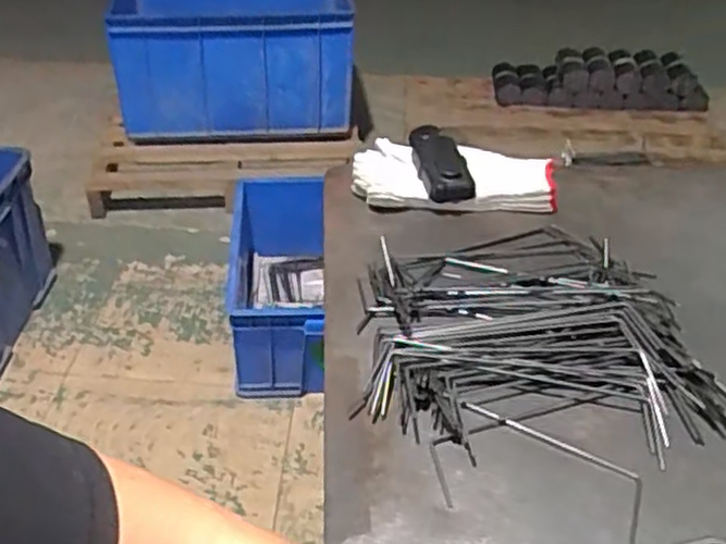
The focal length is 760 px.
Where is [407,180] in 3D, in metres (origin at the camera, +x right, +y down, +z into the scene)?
(0.051, -0.105, 0.870)

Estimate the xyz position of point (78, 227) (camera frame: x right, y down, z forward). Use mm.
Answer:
(-806, -125, 2109)

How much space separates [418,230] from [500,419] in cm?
28.7

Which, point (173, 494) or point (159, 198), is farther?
point (159, 198)

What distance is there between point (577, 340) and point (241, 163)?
168.5 cm

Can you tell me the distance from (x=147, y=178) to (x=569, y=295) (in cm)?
167.6

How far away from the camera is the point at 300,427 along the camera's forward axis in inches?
60.30

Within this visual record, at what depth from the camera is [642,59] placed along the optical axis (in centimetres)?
237.1

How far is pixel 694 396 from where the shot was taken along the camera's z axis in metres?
0.575

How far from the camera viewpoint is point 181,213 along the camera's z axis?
82.12 inches

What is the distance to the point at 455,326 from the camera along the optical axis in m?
0.653

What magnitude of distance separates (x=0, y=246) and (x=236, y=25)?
0.841 m

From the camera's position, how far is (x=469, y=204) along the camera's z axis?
812 millimetres

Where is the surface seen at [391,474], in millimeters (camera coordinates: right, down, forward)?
(20, 144, 538)

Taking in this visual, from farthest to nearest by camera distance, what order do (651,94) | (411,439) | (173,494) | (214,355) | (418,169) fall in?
(651,94) > (214,355) > (418,169) > (411,439) > (173,494)

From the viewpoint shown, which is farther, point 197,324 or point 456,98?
point 456,98

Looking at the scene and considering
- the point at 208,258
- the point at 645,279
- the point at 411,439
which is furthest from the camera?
the point at 208,258

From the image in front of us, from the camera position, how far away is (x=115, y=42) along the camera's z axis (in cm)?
209.1

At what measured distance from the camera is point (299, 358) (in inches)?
59.35

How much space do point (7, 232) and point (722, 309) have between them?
69.77 inches

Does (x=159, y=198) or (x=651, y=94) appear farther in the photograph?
(x=651, y=94)

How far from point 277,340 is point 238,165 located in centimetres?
84.3

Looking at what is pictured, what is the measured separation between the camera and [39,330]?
1.698 m
